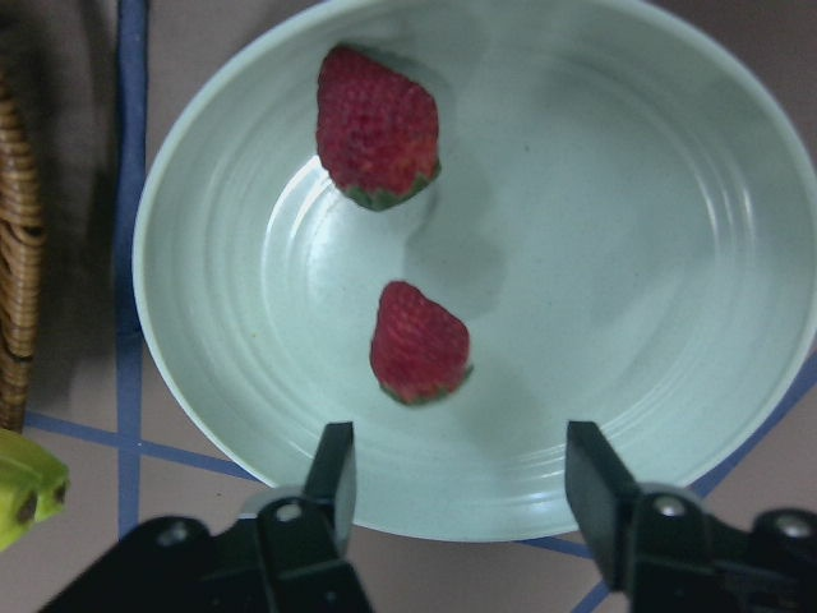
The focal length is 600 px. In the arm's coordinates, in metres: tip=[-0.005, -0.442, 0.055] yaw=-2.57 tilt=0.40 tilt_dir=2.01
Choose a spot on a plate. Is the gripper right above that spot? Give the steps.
Plate: pixel (614, 224)
Spot straight below the gripper: (462, 375)
Gap right in the picture ≈ 0.042 m
Gap up in the picture ≈ 0.042 m
Picture right, in the arm's axes = (cos(yaw), sin(yaw)) = (cos(-2.57), sin(-2.57)) = (-0.841, -0.541)
Picture up, in the arm's axes = (-sin(yaw), cos(yaw)) = (0.541, -0.841)
Move = gap right × picture right + gap up × picture up = 0.042 × (-0.841, -0.541) + 0.042 × (0.541, -0.841) = (-0.013, -0.058) m
New position = tip + move = (-0.005, -0.442) + (-0.013, -0.058) = (-0.018, -0.500) m
Distance to move = √((-0.013)² + (-0.058)²) = 0.059 m
Lined up (within 0.02 m)? 0.059 ≥ 0.02, so no
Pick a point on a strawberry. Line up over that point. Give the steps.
Strawberry: pixel (375, 137)
Spot straight below the gripper: (462, 375)
Gap right in the picture ≈ -0.021 m
Gap up in the picture ≈ 0.076 m
Picture right, in the arm's axes = (cos(yaw), sin(yaw)) = (cos(-2.57), sin(-2.57)) = (-0.841, -0.541)
Picture up, in the arm's axes = (-sin(yaw), cos(yaw)) = (0.541, -0.841)
Move = gap right × picture right + gap up × picture up = -0.021 × (-0.841, -0.541) + 0.076 × (0.541, -0.841) = (0.059, -0.053) m
New position = tip + move = (-0.005, -0.442) + (0.059, -0.053) = (0.054, -0.495) m
Distance to move = √(0.059² + (-0.053)²) = 0.079 m
Lined up already (within 0.02 m)? 0.079 ≥ 0.02, so no
